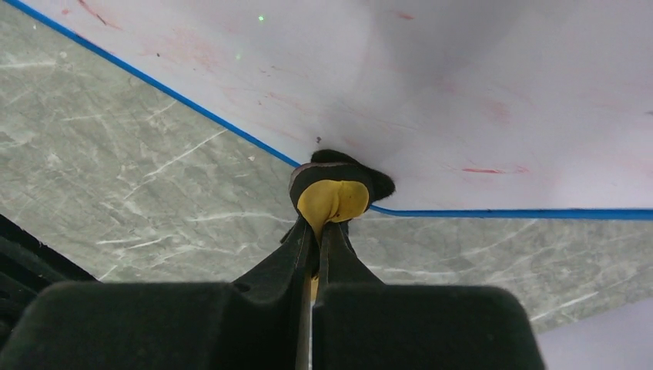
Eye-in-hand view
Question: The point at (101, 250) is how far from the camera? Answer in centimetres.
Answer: 19.4 cm

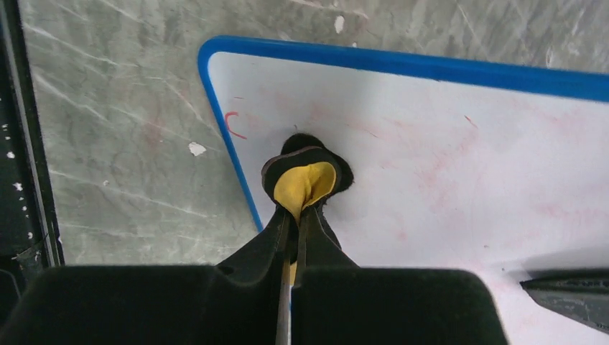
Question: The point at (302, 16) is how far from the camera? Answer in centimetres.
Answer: 15.6 cm

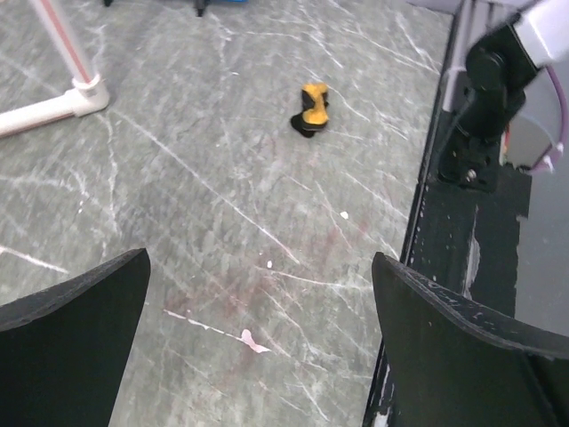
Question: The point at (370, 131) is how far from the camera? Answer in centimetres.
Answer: 51.3 cm

